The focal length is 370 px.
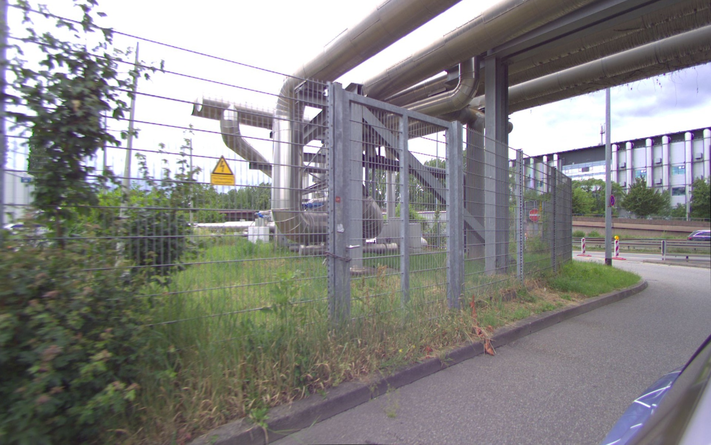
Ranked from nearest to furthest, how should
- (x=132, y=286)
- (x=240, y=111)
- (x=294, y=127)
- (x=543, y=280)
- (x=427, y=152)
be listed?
(x=240, y=111)
(x=294, y=127)
(x=427, y=152)
(x=132, y=286)
(x=543, y=280)

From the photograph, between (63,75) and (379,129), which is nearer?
(63,75)

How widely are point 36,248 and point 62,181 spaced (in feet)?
1.42

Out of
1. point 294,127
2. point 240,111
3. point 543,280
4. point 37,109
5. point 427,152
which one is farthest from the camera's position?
point 543,280

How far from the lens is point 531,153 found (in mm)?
7209

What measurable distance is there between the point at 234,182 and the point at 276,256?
0.69m

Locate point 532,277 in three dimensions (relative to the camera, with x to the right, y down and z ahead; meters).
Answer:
(3.59, 1.12, 7.25)

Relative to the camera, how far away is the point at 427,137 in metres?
4.67

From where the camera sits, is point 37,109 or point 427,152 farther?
point 427,152

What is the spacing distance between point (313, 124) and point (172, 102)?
1201mm

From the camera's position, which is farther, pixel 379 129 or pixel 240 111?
pixel 379 129

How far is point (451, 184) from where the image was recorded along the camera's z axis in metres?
4.93

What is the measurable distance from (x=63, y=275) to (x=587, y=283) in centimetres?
871

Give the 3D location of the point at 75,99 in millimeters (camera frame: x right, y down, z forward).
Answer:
(-1729, -719, 2310)

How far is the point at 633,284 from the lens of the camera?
8.58m

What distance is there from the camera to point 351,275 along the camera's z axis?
7504mm

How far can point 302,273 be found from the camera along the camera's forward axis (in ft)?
26.7

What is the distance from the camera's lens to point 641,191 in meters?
55.1

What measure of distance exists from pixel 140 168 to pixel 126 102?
49 cm

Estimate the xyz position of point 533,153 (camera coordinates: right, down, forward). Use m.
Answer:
(3.67, -1.25, 7.38)

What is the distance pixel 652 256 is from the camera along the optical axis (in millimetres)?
24833

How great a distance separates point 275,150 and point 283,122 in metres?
0.23

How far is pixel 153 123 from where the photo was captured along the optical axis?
2675 millimetres
